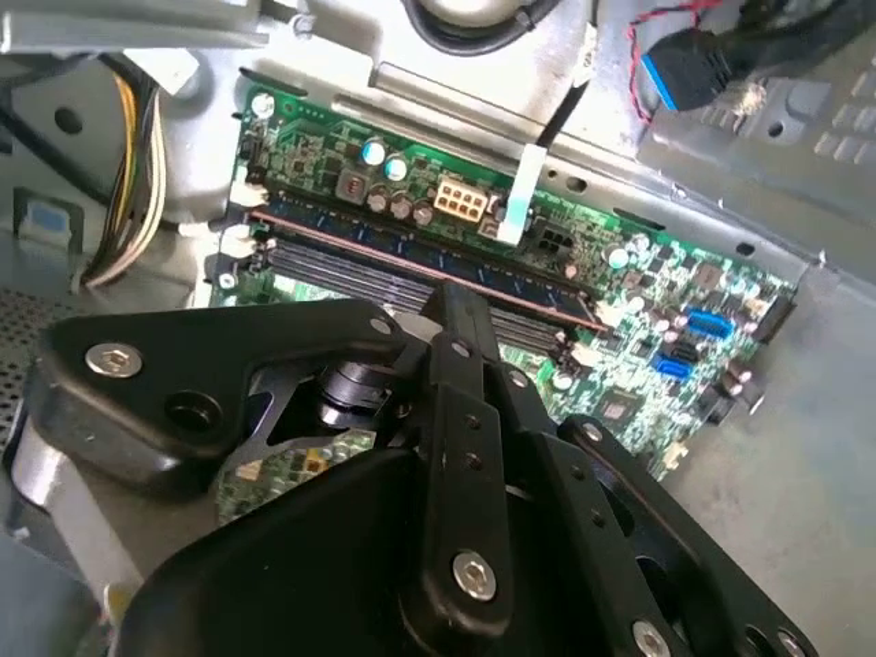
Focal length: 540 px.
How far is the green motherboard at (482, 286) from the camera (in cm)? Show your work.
True span ≈ 24.1 cm
Edge pixels: (233, 195), (758, 388)
Span in pixels = sqrt((758 - 233)^2 + (388 - 195)^2) = 559 px
Depth = focal length * true span / span in pixels = 540 * 24.1 / 559 = 23.3 cm
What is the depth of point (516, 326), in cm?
23.1
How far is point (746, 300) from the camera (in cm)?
23.7
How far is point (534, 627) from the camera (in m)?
0.07
